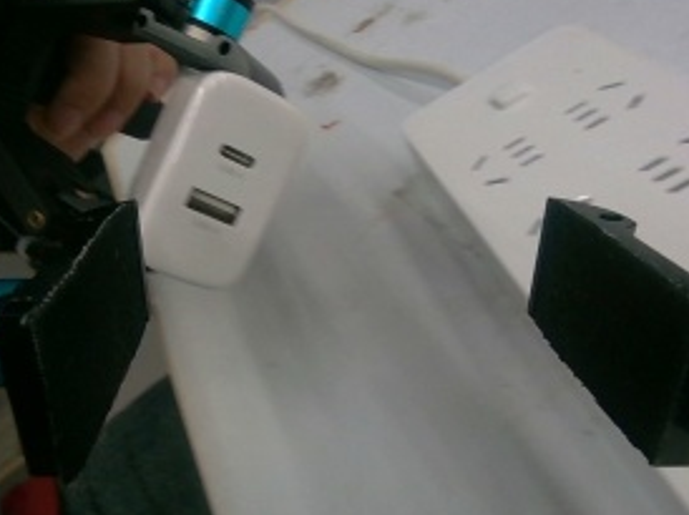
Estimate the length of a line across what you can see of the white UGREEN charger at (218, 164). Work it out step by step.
Actual size ≈ 5.1 cm
Edges: (175, 275), (251, 83)
Size in pixels = √((251 - 175)² + (275 - 83)²) = 206 px
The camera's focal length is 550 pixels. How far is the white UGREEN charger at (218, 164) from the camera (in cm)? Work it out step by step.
Depth = focal length × actual size / size in pixels = 550 × 5.1 / 206 = 13.6 cm
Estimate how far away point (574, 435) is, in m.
0.162
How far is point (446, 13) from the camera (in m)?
0.355
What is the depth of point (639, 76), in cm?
19.6
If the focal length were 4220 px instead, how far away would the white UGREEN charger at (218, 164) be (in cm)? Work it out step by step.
Depth = focal length × actual size / size in pixels = 4220 × 5.1 / 206 = 104.5 cm
